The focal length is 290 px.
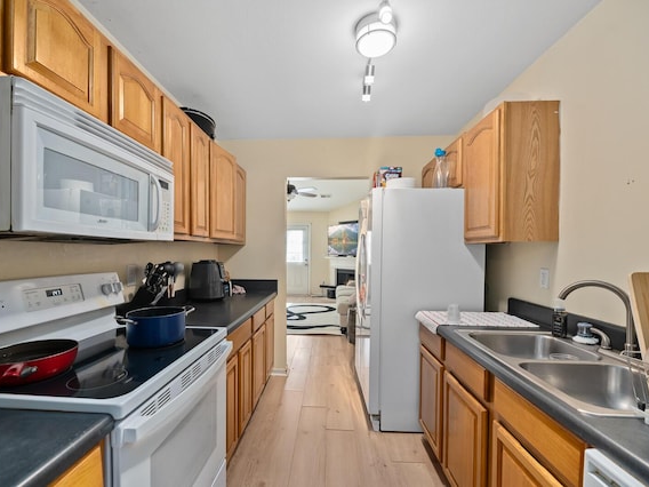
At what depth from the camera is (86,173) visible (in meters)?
0.96

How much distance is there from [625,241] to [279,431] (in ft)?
7.21

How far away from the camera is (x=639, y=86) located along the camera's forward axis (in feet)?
4.01

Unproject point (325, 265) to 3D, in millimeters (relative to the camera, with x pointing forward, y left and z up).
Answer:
(8063, 12, -612)

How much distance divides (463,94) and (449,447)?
2263 mm

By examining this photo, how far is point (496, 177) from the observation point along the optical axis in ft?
5.49

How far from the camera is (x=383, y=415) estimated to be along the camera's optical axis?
2.08 m

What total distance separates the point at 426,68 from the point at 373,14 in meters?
0.61

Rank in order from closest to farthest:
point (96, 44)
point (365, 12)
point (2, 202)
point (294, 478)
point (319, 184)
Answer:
point (2, 202) < point (96, 44) < point (365, 12) < point (294, 478) < point (319, 184)

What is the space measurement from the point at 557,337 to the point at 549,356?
0.10 m

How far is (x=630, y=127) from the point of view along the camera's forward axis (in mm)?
1258

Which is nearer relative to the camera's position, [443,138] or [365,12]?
[365,12]

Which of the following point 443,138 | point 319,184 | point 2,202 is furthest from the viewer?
point 319,184

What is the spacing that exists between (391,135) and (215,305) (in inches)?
87.8

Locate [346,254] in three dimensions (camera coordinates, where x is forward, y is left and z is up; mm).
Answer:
(7435, -537, -274)

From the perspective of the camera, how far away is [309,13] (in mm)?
1400

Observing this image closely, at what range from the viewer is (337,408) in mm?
2345

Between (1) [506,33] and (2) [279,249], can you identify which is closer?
(1) [506,33]

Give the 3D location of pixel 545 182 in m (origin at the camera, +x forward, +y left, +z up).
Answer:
(1.64, -1.19, 0.33)

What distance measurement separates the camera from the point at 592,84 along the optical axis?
56.4 inches

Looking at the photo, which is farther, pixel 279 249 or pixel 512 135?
pixel 279 249

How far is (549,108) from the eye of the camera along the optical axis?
1627mm

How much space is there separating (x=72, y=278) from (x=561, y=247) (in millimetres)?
2411
